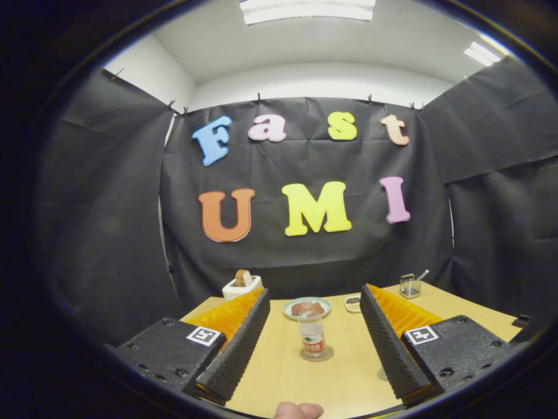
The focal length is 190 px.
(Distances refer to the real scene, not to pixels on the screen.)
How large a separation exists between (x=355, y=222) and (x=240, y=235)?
596 mm

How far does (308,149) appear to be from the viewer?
99.5cm

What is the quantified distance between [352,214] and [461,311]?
747 mm

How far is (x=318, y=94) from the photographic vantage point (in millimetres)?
1085

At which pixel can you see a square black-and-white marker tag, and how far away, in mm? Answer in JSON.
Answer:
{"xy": [203, 336], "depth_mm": 66}

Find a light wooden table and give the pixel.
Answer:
[343,372]

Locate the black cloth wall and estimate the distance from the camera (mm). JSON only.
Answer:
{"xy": [308, 256], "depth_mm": 906}

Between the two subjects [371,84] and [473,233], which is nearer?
[473,233]

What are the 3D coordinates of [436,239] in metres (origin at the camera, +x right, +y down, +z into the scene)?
(0.938, 0.204, 0.846)

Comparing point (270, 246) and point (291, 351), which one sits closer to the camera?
point (291, 351)

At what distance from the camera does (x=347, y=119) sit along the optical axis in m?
1.009

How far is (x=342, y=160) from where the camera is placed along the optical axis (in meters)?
0.975

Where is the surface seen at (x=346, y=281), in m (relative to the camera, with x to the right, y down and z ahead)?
(0.335, 0.426, 0.869)

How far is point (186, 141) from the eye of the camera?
41.90 inches

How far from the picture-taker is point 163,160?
971mm

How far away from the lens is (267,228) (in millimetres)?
950

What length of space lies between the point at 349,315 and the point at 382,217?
60.9cm

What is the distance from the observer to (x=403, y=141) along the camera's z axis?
0.959 metres

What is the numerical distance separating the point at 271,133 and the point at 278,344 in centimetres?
113.2
